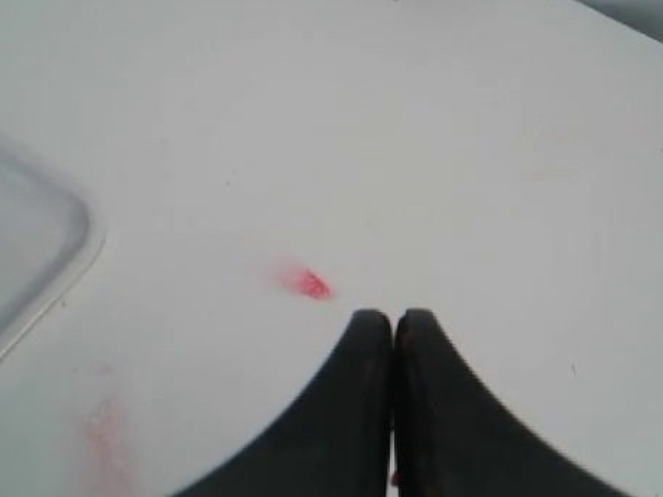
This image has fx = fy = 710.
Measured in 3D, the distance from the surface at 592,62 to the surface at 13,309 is 14.9 inches.
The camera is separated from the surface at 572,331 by 14.0 inches.
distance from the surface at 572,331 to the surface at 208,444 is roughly 7.2 inches
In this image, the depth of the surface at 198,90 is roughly 15.9 inches.
